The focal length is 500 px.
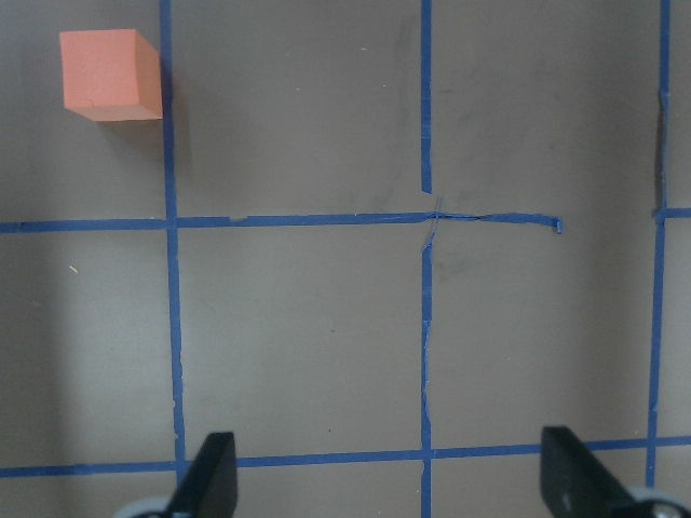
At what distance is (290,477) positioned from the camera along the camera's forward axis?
50.7 cm

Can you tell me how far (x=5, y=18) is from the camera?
45.1cm

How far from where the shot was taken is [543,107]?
486 millimetres

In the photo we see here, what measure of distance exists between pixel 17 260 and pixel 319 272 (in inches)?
11.17

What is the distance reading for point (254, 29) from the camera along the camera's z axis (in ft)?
1.52

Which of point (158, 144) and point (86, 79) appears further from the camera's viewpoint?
point (158, 144)

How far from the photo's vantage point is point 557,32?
0.48 metres

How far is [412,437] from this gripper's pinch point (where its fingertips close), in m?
0.38

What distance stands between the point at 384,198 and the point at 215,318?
0.20m

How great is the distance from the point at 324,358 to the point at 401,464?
0.14 meters

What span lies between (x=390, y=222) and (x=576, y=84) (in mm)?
225

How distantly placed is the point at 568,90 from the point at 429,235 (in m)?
0.20

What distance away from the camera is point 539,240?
0.50m

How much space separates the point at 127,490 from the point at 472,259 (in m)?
0.41

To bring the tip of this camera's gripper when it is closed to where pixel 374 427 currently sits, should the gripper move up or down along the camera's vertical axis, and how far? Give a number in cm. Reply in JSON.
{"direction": "down", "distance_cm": 11.2}

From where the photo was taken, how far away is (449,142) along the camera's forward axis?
48.4cm

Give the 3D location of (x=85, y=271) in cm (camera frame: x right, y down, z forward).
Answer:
(-24.8, 1.0, 47.5)

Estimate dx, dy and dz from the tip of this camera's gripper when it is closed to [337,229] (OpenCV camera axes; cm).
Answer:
(-2.2, -8.8, 32.5)

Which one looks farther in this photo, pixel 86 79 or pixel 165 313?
pixel 165 313

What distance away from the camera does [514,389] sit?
51.2 cm

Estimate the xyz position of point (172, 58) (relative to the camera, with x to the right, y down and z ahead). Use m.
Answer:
(-0.162, -0.186, 0.463)

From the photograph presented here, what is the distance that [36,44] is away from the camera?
45.5cm

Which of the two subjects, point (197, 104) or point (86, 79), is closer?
point (86, 79)

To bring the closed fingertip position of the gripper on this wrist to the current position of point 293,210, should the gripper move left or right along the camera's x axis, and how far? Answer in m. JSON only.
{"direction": "left", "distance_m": 0.064}

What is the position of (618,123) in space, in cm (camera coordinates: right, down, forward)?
(26.7, -13.5, 49.2)
